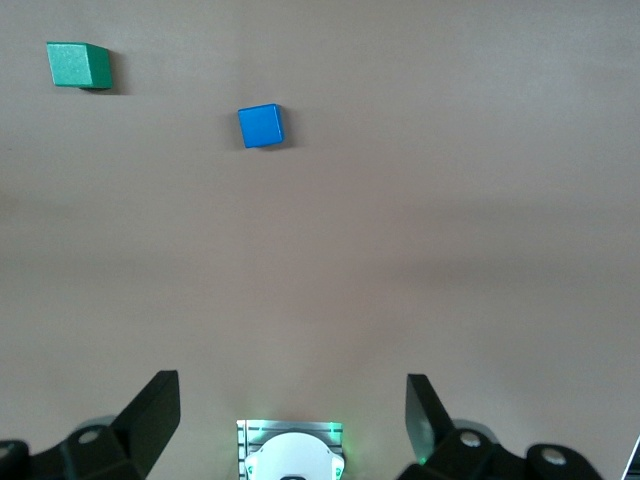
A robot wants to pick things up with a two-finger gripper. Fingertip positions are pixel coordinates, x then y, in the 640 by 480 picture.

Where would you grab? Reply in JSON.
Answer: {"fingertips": [[237, 130], [290, 120]]}

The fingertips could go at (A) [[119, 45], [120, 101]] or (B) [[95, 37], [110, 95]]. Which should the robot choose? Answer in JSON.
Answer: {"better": "B", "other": "misses"}

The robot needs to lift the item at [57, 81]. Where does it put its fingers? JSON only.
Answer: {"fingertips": [[66, 34], [99, 99]]}

